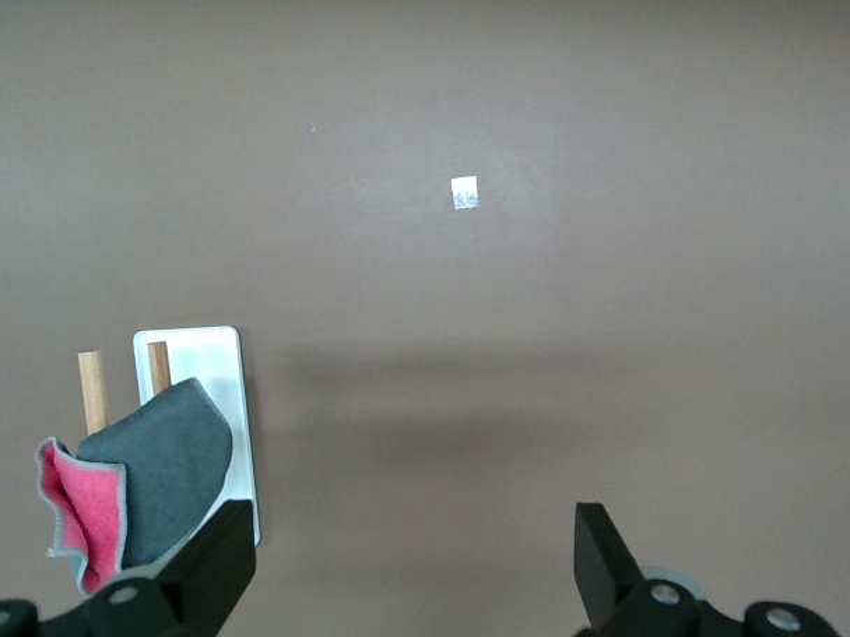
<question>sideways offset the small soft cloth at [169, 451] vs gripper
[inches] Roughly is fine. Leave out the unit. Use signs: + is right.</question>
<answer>-9</answer>
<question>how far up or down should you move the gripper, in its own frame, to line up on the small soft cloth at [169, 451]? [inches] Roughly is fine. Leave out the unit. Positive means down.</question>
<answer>3</answer>
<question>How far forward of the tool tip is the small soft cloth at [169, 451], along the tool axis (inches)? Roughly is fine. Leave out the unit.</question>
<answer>11</answer>
